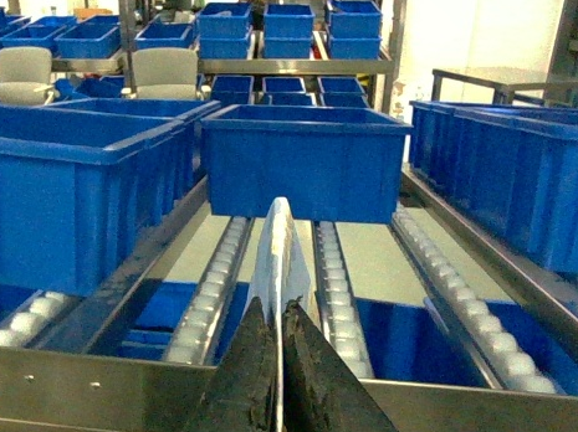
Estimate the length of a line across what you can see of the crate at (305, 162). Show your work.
True span ≈ 32.6 cm
Opposite edges: (202, 158), (400, 167)
Apparent span = √((400 − 202)² + (167 − 158)²) = 198 px
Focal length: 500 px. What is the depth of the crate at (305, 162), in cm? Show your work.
Distance = focal length × true span / apparent span = 500 × 32.6 / 198 = 82.3 cm
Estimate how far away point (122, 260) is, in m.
0.595
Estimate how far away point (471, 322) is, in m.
0.535
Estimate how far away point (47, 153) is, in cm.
49.6
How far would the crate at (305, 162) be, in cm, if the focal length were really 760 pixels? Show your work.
Distance = focal length × true span / apparent span = 760 × 32.6 / 198 = 125.1 cm
